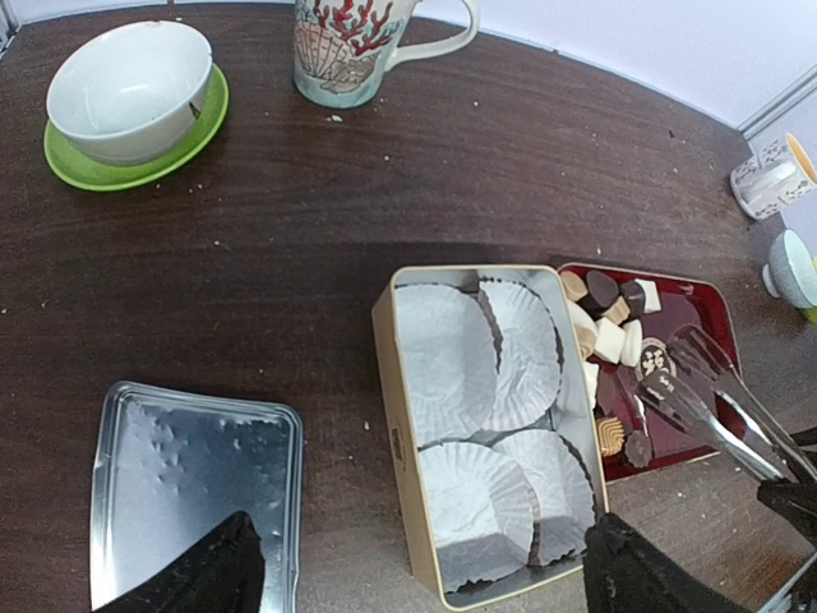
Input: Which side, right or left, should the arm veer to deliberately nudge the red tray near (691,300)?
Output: right
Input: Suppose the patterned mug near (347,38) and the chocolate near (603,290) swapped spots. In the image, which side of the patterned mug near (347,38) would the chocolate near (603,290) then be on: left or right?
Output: left
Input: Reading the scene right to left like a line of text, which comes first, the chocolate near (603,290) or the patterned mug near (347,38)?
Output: the chocolate
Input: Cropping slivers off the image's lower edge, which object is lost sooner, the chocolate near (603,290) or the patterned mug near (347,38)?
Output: the chocolate
